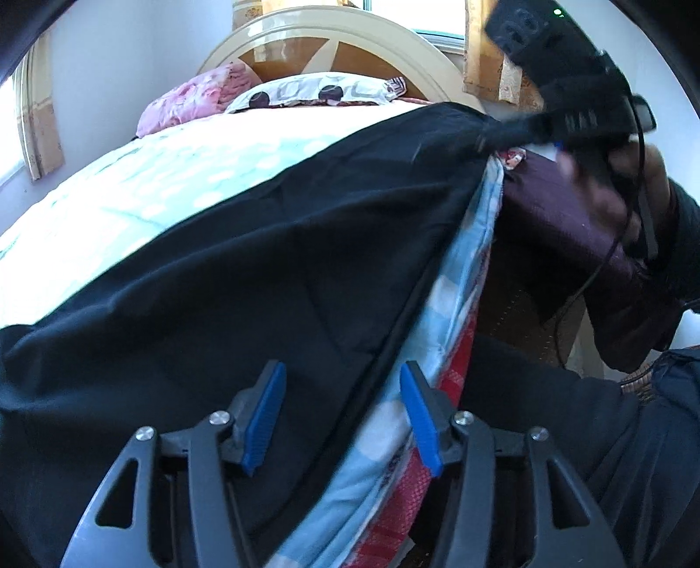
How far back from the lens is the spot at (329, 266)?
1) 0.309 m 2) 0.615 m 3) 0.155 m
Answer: 3
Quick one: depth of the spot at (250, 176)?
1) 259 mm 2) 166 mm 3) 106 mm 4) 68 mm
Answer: 1
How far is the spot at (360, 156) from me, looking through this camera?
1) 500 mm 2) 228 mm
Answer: 2
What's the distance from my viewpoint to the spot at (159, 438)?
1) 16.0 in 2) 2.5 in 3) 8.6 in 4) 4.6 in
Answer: 2
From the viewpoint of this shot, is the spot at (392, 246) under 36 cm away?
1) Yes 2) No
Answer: 1
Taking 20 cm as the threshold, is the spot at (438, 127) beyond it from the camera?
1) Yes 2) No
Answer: 1
